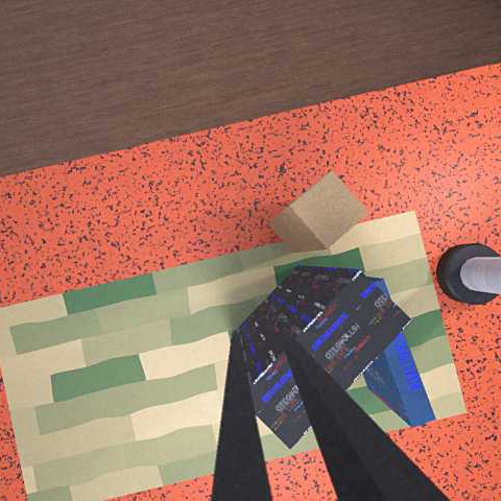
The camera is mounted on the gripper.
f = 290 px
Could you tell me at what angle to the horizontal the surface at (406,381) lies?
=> approximately 0°
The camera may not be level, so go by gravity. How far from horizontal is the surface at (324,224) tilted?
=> approximately 0°
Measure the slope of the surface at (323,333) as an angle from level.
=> approximately 0°
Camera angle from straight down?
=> approximately 6°
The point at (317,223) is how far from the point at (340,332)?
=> approximately 4.4 in
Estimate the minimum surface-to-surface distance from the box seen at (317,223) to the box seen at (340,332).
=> approximately 0.8 in
